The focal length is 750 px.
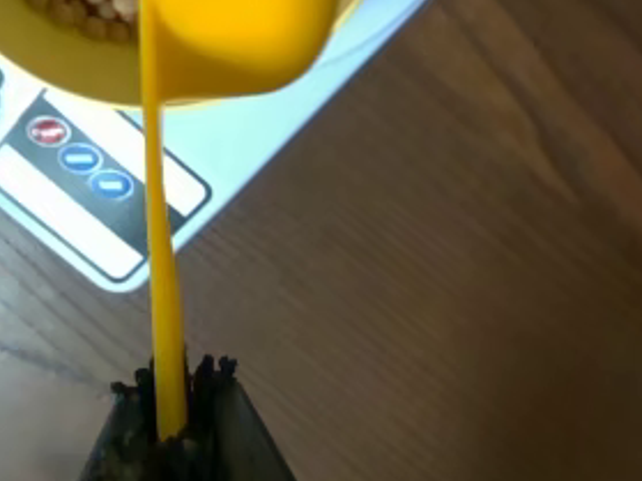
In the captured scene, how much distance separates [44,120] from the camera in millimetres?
242

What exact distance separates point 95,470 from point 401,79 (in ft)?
0.709

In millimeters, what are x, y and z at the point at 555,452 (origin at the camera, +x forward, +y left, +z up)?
(339, -92, -85)

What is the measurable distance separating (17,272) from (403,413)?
0.167 m

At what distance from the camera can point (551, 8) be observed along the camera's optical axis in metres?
0.265

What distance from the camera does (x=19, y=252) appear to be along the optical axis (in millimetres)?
280

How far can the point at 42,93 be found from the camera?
0.777ft

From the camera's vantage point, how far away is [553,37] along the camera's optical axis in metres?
0.269

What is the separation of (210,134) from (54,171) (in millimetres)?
58

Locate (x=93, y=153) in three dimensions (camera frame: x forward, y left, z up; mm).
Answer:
(248, 78, 30)

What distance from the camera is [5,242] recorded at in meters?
0.278

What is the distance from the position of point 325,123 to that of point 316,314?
0.254 feet

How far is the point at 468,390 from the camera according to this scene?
0.324 meters

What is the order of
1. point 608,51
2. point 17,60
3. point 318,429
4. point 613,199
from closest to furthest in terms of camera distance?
point 17,60 < point 608,51 < point 613,199 < point 318,429

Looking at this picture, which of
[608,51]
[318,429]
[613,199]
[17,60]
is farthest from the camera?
[318,429]

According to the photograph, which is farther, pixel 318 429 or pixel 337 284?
pixel 318 429

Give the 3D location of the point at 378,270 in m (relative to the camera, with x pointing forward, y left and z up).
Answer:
(0.298, -0.020, -0.011)

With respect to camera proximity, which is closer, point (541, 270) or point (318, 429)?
point (541, 270)

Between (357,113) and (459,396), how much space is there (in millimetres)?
126

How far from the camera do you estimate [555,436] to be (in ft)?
1.102

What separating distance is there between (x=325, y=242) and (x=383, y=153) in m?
0.040

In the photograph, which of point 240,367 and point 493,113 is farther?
point 240,367

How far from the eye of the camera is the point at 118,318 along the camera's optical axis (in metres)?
0.296
